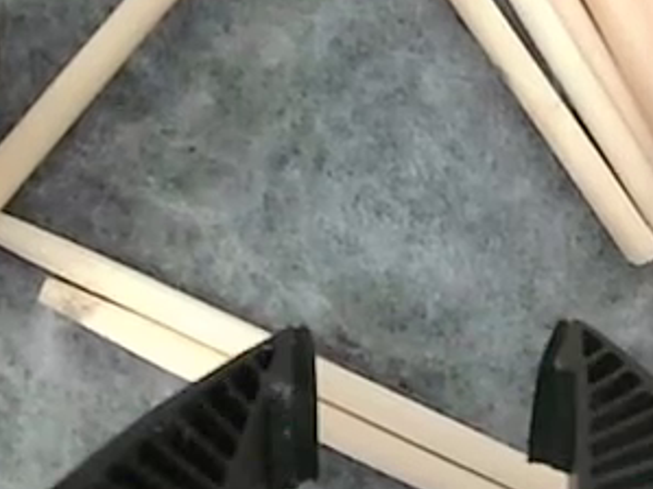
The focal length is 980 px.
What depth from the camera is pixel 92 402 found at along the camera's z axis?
5.83 inches

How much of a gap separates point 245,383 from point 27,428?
0.042 m

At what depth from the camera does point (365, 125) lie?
159mm

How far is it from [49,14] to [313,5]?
0.041m

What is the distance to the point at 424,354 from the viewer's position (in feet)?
0.509

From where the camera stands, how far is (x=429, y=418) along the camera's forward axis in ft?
0.497

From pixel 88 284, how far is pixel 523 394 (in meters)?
0.069

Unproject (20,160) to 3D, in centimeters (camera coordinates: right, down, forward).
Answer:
(-4.4, -1.2, 14.7)

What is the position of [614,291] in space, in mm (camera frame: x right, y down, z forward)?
(48, 8, 161)

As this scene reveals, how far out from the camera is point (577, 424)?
108 millimetres

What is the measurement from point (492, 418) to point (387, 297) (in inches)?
0.98

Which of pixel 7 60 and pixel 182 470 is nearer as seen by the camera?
pixel 182 470

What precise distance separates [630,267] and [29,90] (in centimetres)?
10.0

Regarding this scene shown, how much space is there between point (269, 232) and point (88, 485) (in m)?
0.062

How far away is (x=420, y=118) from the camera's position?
16.0 centimetres

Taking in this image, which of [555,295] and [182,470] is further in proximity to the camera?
[555,295]

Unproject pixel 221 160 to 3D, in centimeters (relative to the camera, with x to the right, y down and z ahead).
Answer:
(-1.6, -1.3, 15.5)

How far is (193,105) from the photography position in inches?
6.11

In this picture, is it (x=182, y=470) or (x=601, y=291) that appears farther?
(x=601, y=291)

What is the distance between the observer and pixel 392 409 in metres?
0.151

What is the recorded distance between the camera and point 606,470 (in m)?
0.100
